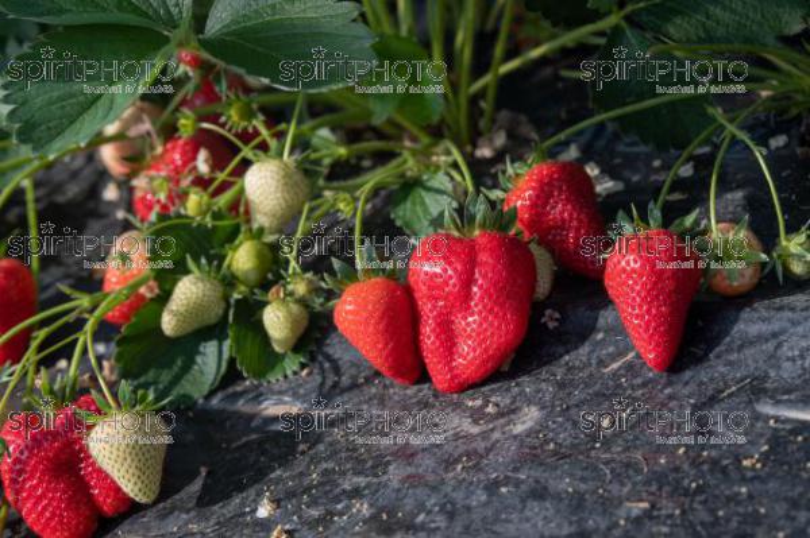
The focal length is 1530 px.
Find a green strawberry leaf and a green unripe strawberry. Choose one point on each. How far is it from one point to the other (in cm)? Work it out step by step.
Green strawberry leaf: pixel (641, 91), depth ≈ 49.8 cm
Green unripe strawberry: pixel (131, 452), depth ≈ 44.5 cm
Gap in the image plane ≈ 19.2 cm
Depth gap = 49.8 − 44.5 = 5.3 cm
Total distance = √(gap in the image plane² + depth gap²) = √(19.2² + 5.3²) = 19.9 cm
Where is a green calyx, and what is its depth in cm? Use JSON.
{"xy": [479, 219], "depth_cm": 44.9}
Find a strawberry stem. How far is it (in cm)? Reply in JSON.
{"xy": [551, 47], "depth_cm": 53.5}
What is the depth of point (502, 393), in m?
0.452
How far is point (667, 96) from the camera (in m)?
0.491
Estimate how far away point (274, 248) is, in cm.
50.2
